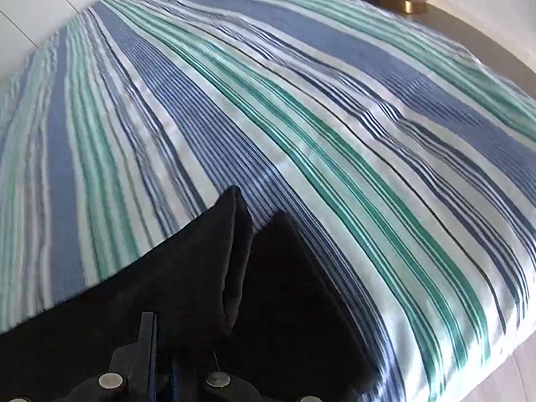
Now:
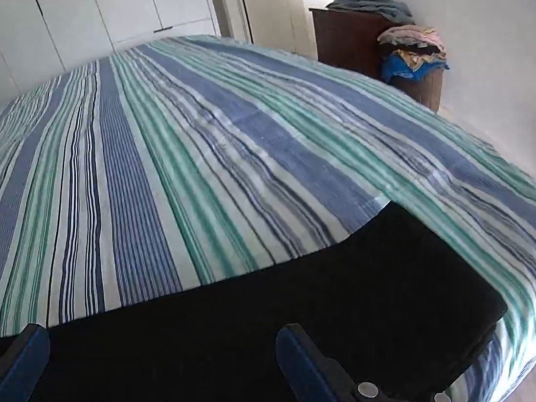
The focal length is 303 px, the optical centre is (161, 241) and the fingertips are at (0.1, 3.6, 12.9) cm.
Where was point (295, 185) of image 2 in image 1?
[191, 165]
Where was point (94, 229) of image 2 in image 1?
[40, 242]
